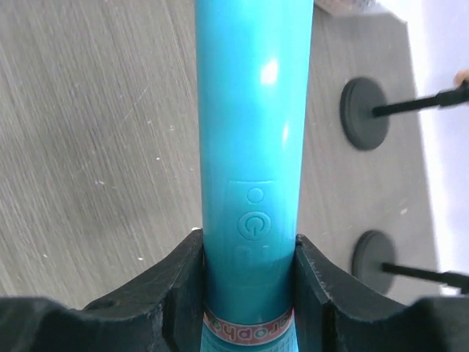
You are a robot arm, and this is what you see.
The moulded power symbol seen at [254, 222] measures 1 centimeter across.
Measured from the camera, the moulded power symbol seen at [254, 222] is 11 centimeters away.
